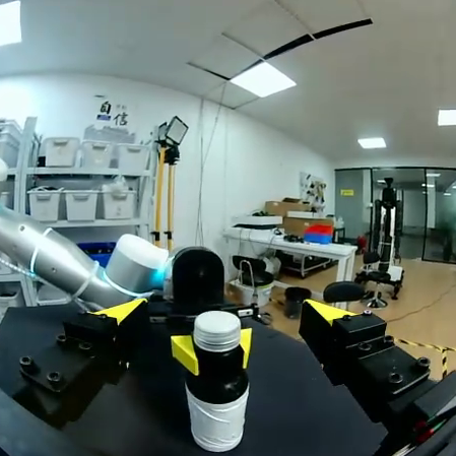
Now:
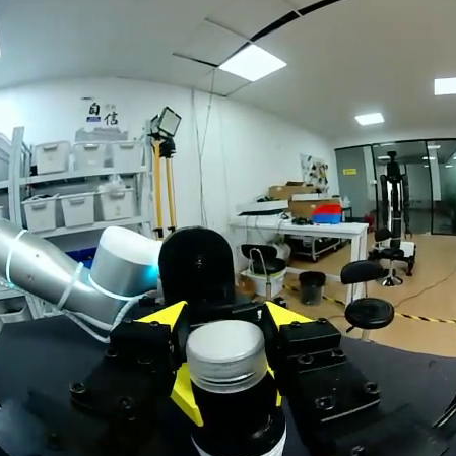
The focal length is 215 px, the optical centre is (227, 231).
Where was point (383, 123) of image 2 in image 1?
[385, 148]
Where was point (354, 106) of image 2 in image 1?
[358, 129]
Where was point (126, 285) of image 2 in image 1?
[135, 284]
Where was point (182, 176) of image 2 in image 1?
[183, 183]
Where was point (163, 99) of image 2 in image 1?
[172, 105]
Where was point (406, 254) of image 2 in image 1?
[393, 278]
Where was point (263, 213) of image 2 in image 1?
[257, 227]
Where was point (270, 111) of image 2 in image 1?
[275, 127]
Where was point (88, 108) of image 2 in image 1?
[100, 106]
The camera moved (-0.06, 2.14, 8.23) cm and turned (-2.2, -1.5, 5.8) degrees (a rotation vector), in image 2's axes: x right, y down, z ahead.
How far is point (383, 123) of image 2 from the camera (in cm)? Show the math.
Match in image 1: (385, 148)
Lens distortion: too large to triangulate
Depth: about 312.8 cm
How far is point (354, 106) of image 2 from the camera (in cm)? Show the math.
Match in image 1: (358, 129)
Lens distortion: too large to triangulate
Depth: about 269.0 cm
